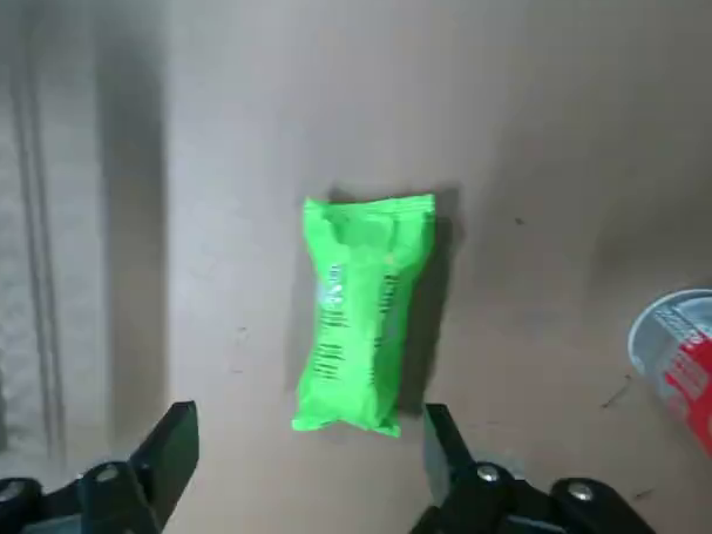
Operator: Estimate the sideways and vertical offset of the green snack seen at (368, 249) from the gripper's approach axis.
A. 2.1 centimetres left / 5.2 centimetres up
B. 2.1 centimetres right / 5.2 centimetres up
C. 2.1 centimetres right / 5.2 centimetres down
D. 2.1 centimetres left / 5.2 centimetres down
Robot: B. 2.1 centimetres right / 5.2 centimetres up
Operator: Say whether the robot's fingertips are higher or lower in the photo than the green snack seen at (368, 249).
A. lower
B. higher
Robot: A. lower
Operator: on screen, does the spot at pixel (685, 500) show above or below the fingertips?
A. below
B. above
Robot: A. below
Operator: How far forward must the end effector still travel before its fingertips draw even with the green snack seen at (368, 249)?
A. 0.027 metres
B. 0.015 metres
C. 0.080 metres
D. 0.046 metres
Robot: D. 0.046 metres
